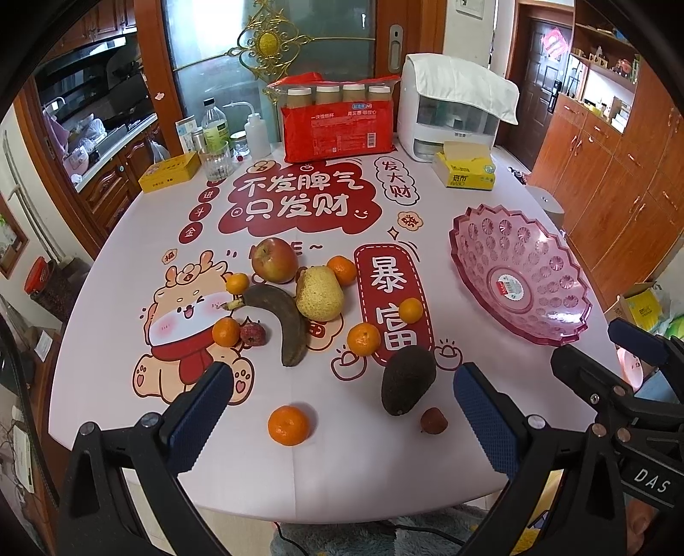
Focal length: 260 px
Question: How far does the camera sit from the bowl @ column 520, row 274?
Answer: Maybe 395 mm.

Question: Tell me the distance between point column 228, row 153 and the bowl @ column 520, row 274.
Answer: My estimate is 712 mm.

Question: So how far away from us is the mandarin @ column 289, row 424 in this picture?
Answer: Looks like 244 mm.

Question: Between point column 390, row 178 and the lychee @ column 433, row 420, how far is it?
Answer: Roughly 509 mm in a straight line.

